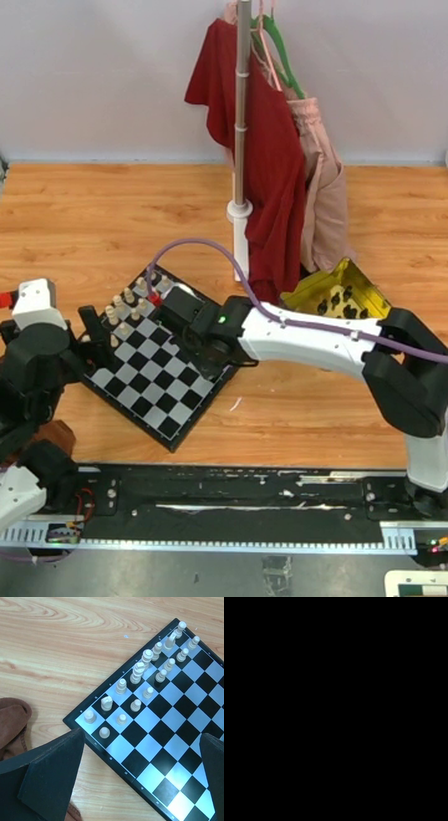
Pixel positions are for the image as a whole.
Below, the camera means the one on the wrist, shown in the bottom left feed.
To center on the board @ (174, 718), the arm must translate right.
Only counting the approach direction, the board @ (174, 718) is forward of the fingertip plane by thirteen centimetres.
